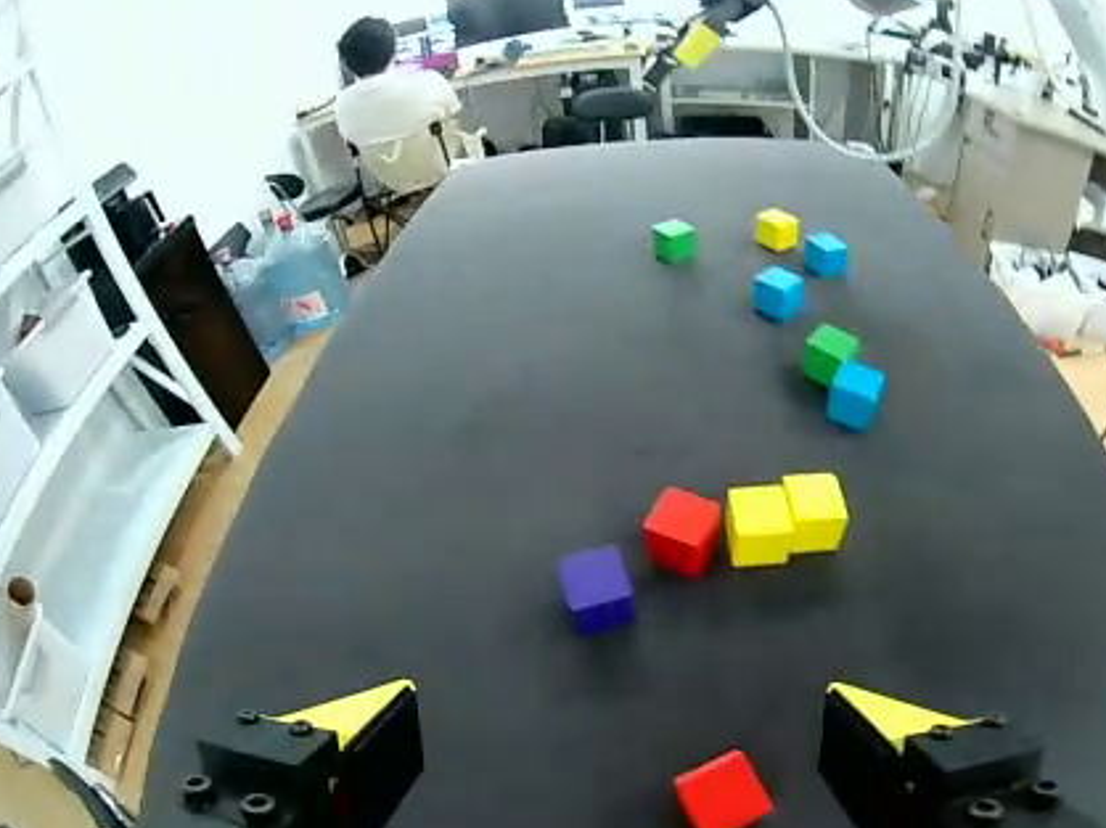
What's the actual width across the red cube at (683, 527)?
about 4 centimetres
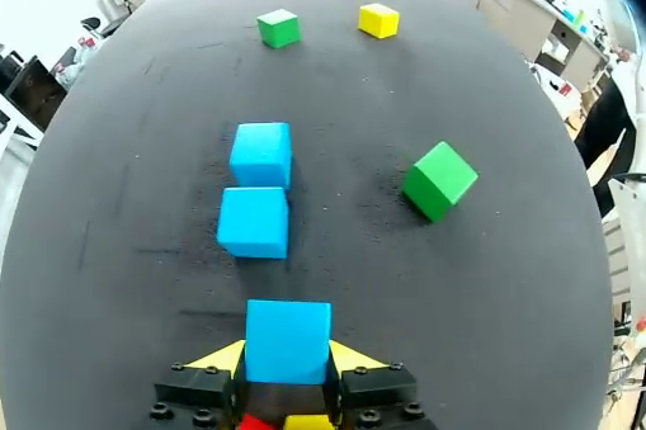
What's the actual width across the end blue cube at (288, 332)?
about 3 centimetres
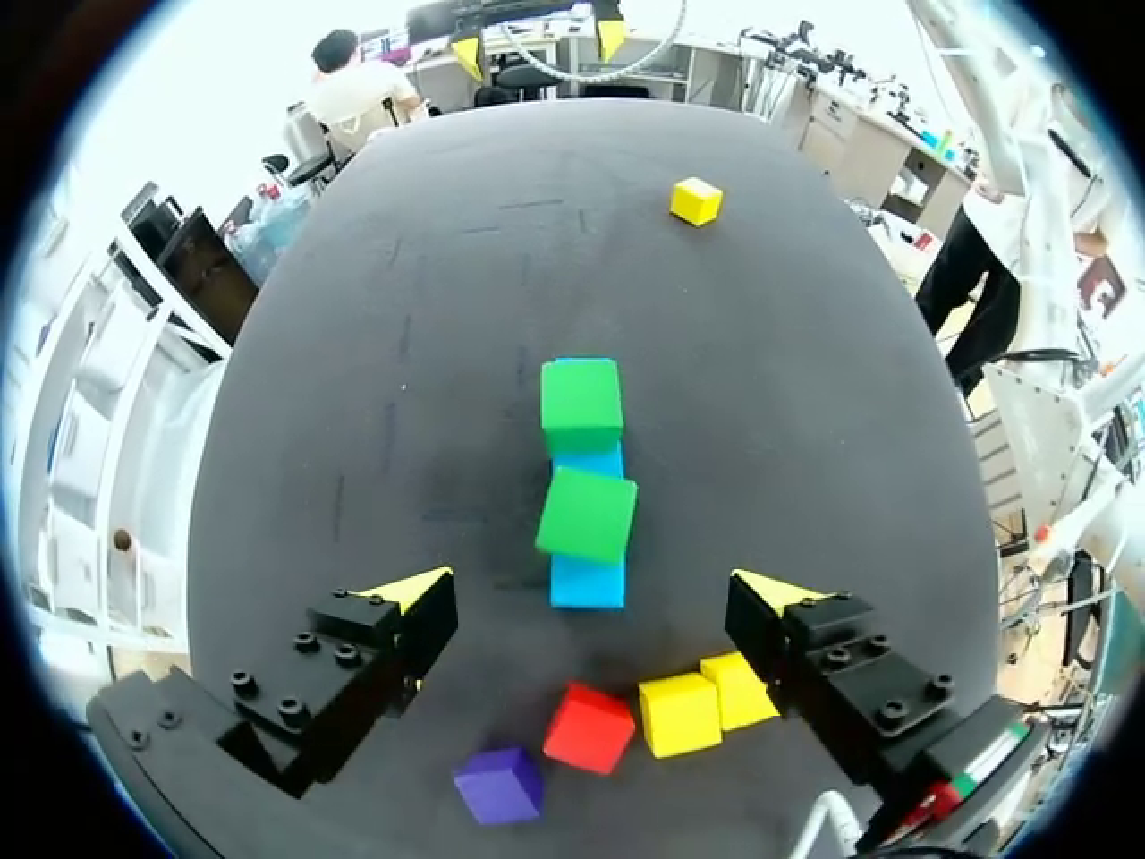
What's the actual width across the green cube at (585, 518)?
about 3 centimetres
